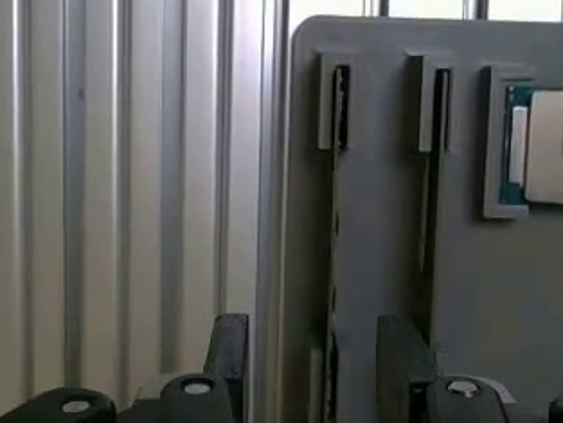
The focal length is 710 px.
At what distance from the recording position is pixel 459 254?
287mm

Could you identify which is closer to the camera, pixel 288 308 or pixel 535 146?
pixel 535 146

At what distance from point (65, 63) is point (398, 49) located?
0.133m

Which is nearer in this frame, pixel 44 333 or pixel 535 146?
pixel 535 146

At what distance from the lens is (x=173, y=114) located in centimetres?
28.5

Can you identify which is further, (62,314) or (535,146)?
(62,314)

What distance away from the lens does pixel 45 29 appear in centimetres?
27.6

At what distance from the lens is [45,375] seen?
299mm

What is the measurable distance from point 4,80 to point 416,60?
0.164 m

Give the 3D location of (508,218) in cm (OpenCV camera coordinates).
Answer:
(9.0, 0.2, 28.4)

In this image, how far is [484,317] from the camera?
11.47 inches

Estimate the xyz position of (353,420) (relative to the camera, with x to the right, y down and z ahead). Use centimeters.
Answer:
(2.9, 8.4, 29.6)

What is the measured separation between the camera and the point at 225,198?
11.41 inches

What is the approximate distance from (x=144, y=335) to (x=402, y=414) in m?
0.190

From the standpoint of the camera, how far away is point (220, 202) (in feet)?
0.952

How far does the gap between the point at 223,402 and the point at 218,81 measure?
193 mm

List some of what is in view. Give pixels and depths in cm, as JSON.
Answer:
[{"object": "ram", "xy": [427, 198], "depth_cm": 27.1}, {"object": "grey parts holder", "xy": [549, 306], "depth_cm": 29.1}]

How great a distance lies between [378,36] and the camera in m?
0.272
